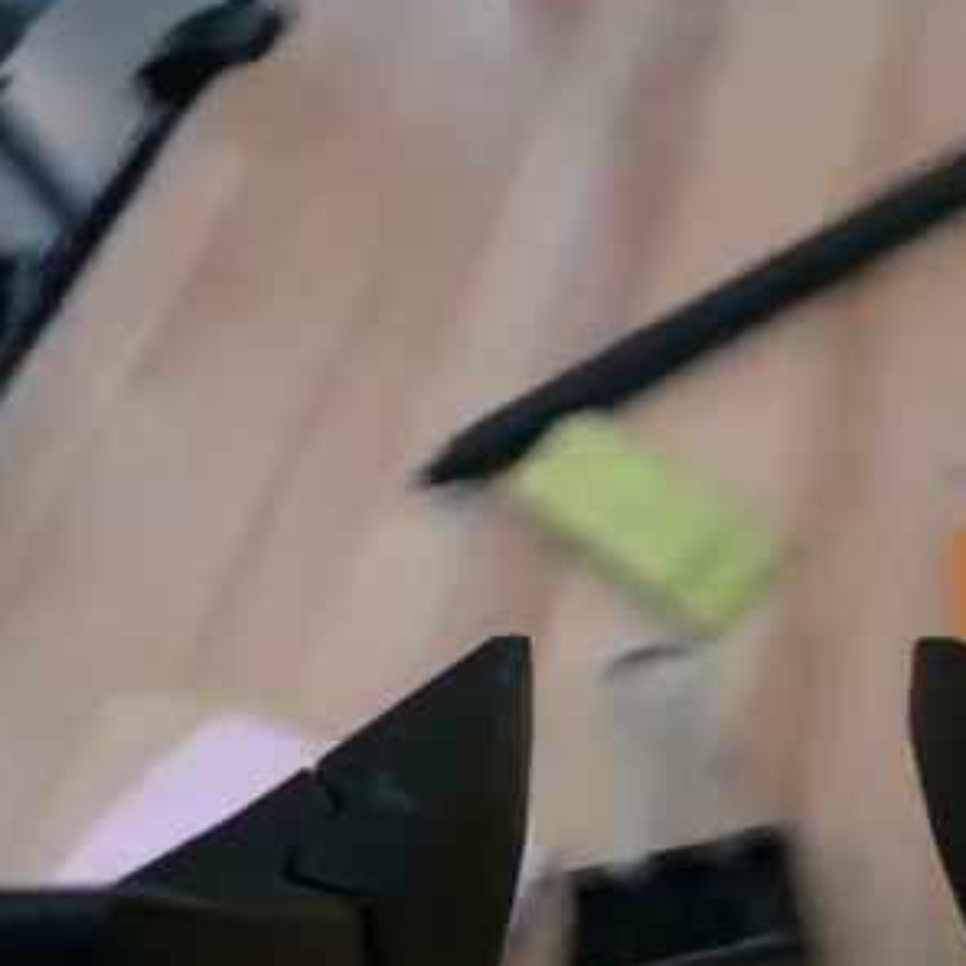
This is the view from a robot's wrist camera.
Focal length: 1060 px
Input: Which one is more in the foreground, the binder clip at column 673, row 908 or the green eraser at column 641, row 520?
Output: The binder clip
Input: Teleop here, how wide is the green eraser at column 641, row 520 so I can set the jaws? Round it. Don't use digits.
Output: Two centimetres
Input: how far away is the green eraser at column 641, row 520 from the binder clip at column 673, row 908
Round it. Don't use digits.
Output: Seven centimetres
